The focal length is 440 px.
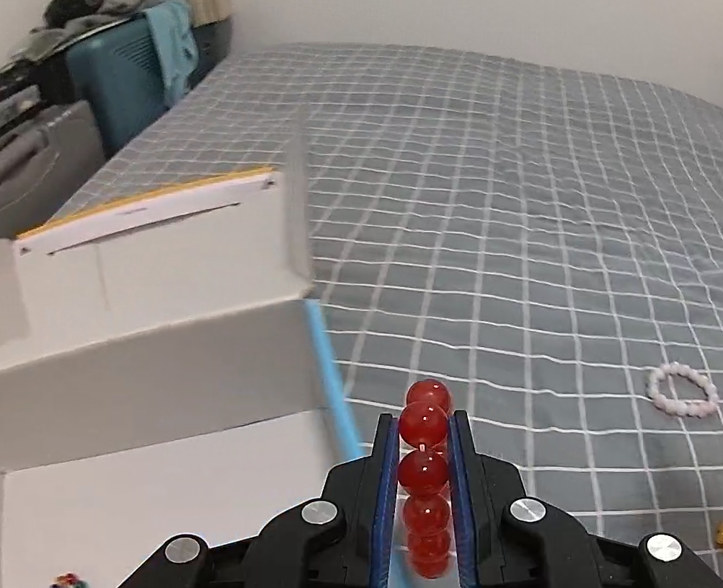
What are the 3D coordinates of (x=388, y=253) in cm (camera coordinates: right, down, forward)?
(3.0, -4.6, 50.0)

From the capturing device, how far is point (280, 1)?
100.5 centimetres

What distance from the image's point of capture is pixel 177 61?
900 mm

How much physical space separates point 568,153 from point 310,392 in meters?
0.63

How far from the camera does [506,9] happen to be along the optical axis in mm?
890

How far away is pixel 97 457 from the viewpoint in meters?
0.31

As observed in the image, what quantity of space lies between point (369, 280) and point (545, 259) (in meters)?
0.21

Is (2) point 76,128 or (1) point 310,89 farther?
(1) point 310,89

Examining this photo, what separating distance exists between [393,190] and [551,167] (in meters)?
0.27

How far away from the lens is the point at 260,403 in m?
0.32

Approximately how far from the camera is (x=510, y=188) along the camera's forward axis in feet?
2.00

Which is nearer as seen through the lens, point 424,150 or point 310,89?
point 424,150

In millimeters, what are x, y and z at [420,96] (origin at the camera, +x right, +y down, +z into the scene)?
(111, -408, 845)

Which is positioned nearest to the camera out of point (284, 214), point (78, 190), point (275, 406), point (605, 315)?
point (275, 406)

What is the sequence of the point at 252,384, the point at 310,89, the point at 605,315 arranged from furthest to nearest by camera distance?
the point at 310,89, the point at 605,315, the point at 252,384

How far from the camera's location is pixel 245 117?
0.85 metres

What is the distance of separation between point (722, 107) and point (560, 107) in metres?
0.58

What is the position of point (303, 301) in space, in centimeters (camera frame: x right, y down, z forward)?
(-3.5, 0.4, 26.5)

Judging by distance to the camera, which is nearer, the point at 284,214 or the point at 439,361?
the point at 439,361

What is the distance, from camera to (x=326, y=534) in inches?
2.71

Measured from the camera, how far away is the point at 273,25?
105.9 cm

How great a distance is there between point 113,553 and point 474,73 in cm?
104.4

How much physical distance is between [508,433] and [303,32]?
114.4 cm
